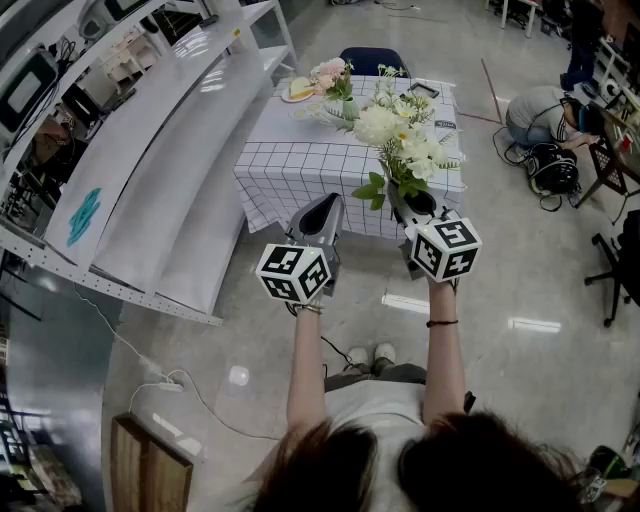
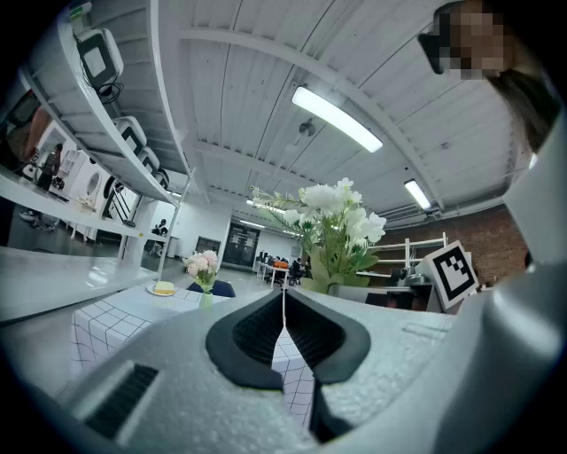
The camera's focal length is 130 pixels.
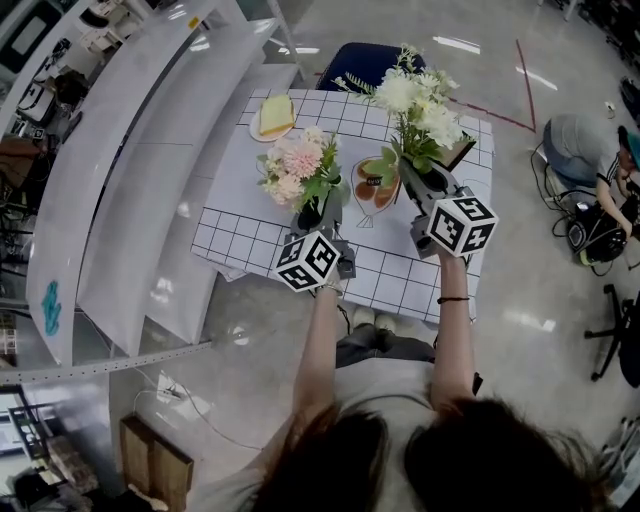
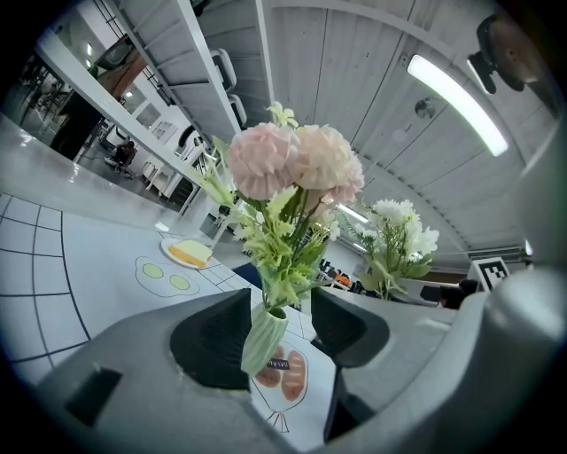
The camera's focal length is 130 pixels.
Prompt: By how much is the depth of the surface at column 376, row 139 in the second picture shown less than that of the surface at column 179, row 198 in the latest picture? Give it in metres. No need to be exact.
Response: 1.8 m

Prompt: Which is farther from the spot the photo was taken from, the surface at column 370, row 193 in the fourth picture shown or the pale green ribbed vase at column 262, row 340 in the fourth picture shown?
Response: the surface at column 370, row 193 in the fourth picture shown

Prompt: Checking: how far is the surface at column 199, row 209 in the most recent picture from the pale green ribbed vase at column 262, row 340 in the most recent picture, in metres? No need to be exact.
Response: 1.7 m

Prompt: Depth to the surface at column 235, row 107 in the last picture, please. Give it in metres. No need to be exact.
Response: 0.8 m

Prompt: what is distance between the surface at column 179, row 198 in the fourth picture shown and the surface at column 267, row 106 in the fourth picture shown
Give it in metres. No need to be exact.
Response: 3.4 m

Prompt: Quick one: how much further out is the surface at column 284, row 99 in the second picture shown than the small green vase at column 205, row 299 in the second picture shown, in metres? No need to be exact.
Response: 0.9 m

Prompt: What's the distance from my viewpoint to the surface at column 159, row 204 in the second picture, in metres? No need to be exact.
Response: 3.9 m

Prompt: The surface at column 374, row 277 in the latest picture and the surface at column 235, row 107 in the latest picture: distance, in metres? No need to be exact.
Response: 1.3 m

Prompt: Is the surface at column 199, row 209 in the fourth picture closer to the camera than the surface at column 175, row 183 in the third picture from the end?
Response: yes

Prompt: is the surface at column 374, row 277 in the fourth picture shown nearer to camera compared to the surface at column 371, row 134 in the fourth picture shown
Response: yes

